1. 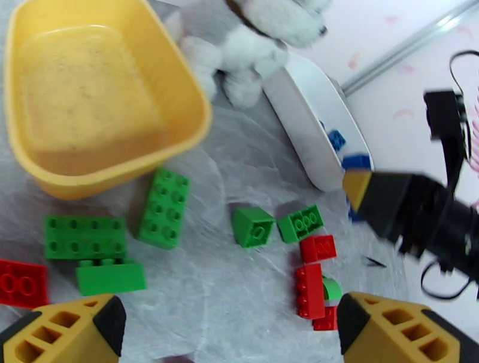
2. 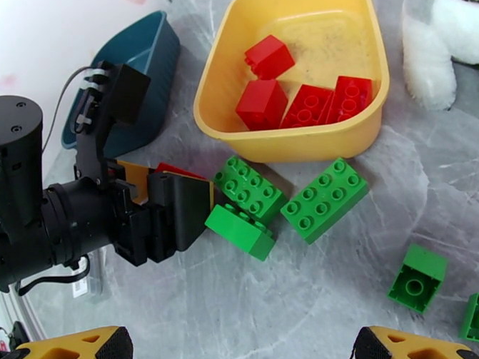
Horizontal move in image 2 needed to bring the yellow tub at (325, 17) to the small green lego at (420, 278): right.
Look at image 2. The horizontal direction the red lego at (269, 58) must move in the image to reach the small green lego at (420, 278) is right.
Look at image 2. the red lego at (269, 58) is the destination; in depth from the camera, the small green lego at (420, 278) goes farther
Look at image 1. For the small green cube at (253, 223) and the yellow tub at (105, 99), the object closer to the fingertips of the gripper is the small green cube.
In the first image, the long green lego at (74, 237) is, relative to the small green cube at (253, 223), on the left.
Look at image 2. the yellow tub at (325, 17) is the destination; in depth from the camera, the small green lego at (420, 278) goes farther
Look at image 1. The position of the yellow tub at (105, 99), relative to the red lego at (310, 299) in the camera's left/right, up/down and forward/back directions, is 20.9 centimeters left, 20.8 centimeters up and 2.9 centimeters back.
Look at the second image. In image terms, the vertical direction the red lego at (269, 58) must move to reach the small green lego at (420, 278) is down.
